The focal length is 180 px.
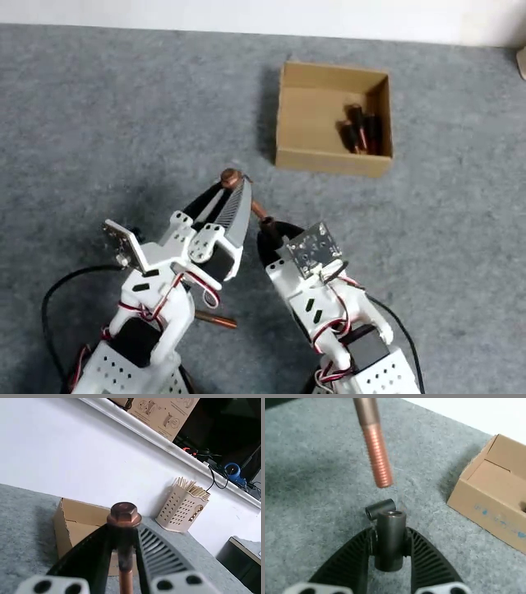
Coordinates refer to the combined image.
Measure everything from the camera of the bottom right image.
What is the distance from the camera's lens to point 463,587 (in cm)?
7.3

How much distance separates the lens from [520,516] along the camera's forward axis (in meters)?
0.19

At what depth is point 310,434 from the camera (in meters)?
0.32

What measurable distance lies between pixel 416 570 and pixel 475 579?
0.13 metres

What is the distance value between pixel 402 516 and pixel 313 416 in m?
0.36

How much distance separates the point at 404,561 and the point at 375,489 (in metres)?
0.11

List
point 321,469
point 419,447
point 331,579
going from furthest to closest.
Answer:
point 419,447
point 321,469
point 331,579

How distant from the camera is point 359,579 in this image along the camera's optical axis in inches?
3.18

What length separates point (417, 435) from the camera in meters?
0.37

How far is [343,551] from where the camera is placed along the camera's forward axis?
0.301 ft

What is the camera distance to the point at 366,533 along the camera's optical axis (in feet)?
0.35

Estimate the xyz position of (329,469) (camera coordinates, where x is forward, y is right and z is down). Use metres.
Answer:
(0.271, -0.104, -0.039)

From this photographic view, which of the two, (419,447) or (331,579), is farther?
(419,447)

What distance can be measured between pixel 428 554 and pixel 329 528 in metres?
0.14

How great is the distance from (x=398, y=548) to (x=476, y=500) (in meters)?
0.14

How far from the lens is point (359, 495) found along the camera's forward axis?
24.5cm

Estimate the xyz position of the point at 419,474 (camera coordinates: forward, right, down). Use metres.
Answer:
(0.288, 0.029, -0.034)

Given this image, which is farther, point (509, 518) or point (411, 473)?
point (411, 473)

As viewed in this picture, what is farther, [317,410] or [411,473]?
[317,410]

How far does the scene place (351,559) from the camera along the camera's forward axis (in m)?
0.09

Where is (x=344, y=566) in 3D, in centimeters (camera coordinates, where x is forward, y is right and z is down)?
(8.5, -2.6, 3.2)

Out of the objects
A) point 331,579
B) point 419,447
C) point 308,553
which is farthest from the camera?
point 419,447

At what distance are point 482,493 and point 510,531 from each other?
0.180ft
